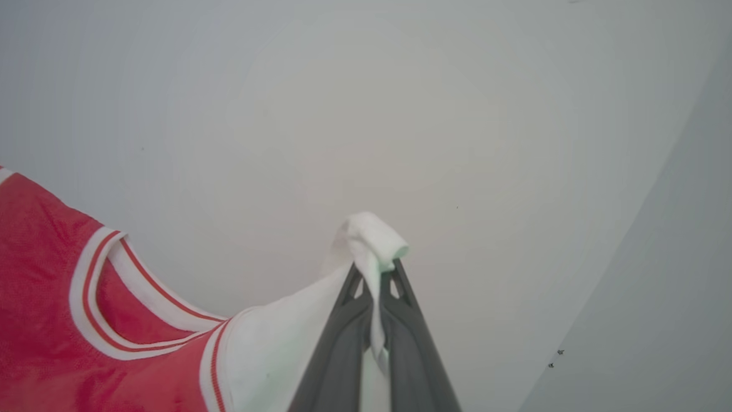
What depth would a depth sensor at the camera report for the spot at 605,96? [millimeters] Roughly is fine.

329

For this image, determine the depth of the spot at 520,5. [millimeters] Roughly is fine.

325

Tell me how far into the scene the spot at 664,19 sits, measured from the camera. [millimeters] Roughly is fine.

299

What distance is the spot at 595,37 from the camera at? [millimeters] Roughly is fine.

319

